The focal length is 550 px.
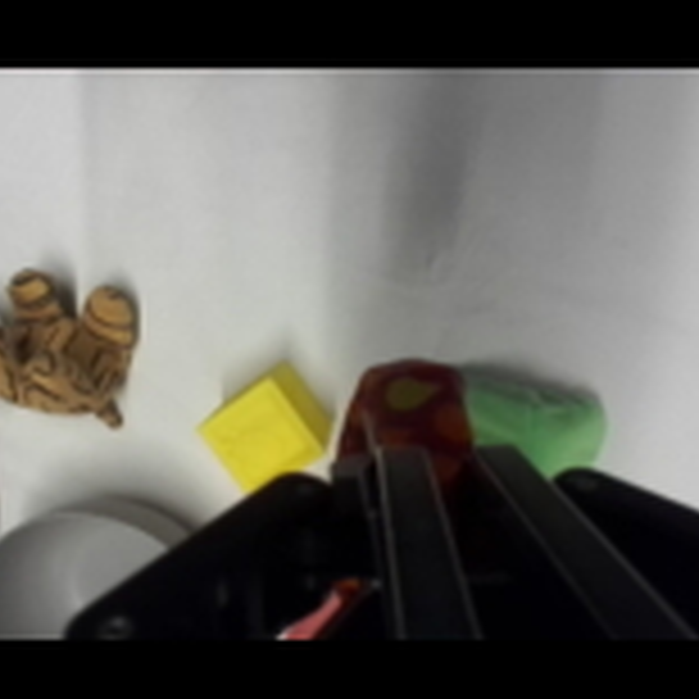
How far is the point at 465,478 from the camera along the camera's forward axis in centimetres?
12.4

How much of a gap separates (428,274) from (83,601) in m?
0.344

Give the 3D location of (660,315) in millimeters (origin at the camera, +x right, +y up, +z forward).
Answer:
(179, 20, 339)

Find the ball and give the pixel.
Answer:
(406, 410)

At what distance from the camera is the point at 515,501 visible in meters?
0.100

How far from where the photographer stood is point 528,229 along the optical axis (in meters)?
0.334

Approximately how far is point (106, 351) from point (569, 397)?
288 mm

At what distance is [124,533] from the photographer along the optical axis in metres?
0.379

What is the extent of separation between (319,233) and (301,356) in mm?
78

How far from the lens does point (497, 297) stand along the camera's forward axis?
1.120 ft

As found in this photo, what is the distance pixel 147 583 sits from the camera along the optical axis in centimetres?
8.3

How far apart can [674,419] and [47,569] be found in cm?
42.7

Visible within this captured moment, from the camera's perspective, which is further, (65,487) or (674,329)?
(65,487)

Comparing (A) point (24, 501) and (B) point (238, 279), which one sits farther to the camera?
(A) point (24, 501)

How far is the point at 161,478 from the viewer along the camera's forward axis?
0.373m

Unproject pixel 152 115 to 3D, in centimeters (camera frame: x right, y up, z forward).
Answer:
(-12.2, 14.4, 33.1)

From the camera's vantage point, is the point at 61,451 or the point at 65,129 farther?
the point at 61,451

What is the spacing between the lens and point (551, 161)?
0.327 metres
